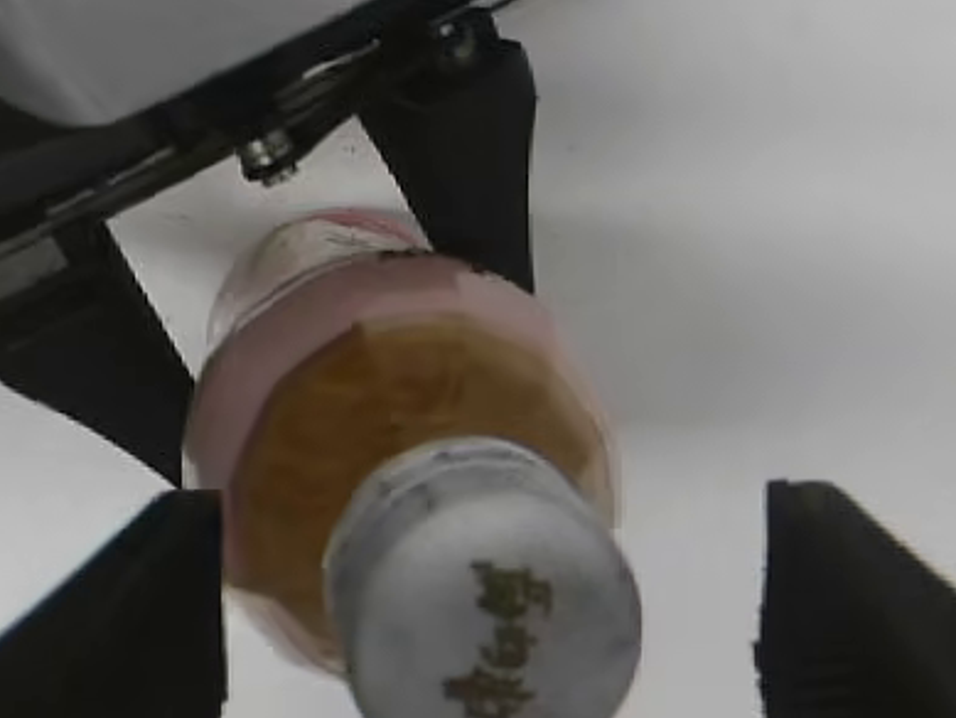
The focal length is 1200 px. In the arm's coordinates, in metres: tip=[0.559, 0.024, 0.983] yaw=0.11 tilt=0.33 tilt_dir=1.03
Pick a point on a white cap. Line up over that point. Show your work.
White cap: at (485, 598)
Going straight down, the gripper lands at: (503, 579)
Gap right in the picture ≈ -0.003 m
Gap up in the picture ≈ 0.001 m
Picture right, in the arm's axes = (cos(yaw), sin(yaw)) = (cos(0.11), sin(0.11)) = (0.994, 0.110)
Picture up, in the arm's axes = (-sin(yaw), cos(yaw)) = (-0.110, 0.994)
Move = gap right * picture right + gap up * picture up = -0.003 * (0.994, 0.110) + 0.001 * (-0.110, 0.994) = (-0.003, 0.001) m
New position = tip + move = (0.559, 0.024) + (-0.003, 0.001) = (0.556, 0.025) m
Distance to move = sqrt((-0.003)^2 + 0.001^2) = 0.003 m
Lined up to begin with (within 0.02 m)? 0.003 < 0.02, so yes
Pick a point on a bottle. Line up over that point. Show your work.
Bottle: at (396, 431)
Going straight down, the gripper lands at: (503, 579)
Gap right in the picture ≈ -0.006 m
Gap up in the picture ≈ 0.008 m
Picture right, in the arm's axes = (cos(yaw), sin(yaw)) = (cos(0.11), sin(0.11)) = (0.994, 0.110)
Picture up, in the arm's axes = (-sin(yaw), cos(yaw)) = (-0.110, 0.994)
Move = gap right * picture right + gap up * picture up = -0.006 * (0.994, 0.110) + 0.008 * (-0.110, 0.994) = (-0.007, 0.007) m
New position = tip + move = (0.559, 0.024) + (-0.007, 0.007) = (0.552, 0.031) m
Distance to move = sqrt((-0.007)^2 + 0.007^2) = 0.010 m
Lined up to begin with (within 0.02 m)? 0.010 < 0.02, so yes
